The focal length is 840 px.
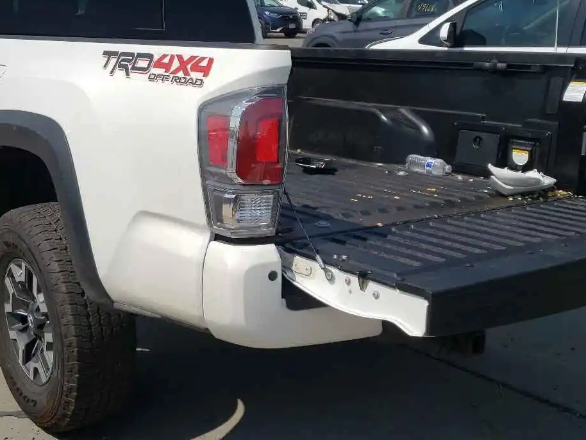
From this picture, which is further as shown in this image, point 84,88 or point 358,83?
point 358,83

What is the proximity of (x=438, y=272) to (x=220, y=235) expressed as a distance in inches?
25.6

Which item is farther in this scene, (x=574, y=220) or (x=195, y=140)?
(x=574, y=220)

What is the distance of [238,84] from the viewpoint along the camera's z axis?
8.10 feet

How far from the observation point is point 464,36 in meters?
6.92

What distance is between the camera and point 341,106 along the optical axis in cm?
457

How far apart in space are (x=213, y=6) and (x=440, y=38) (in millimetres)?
2980

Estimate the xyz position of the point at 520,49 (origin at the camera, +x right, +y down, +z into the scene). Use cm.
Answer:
(175, -131, 650)

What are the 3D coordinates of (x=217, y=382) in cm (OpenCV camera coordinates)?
(-35, 75, 391)

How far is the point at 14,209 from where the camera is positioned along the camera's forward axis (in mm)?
3511

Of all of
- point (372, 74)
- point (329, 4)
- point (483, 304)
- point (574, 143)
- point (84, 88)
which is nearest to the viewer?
point (483, 304)

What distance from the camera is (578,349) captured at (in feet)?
14.7

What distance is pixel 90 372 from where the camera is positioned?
3.04 meters

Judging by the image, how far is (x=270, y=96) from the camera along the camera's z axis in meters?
2.50

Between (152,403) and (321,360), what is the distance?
3.07 ft

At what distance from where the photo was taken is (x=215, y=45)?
2.60 meters

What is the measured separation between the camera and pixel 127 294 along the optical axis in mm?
2782

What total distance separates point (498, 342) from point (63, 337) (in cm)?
244

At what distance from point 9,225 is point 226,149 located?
4.11 ft

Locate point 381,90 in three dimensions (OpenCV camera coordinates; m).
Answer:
(0.46, -0.67, 4.37)

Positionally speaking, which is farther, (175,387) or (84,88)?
(175,387)

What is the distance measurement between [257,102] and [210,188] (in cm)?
29

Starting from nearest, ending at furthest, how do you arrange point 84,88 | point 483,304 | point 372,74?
point 483,304
point 84,88
point 372,74
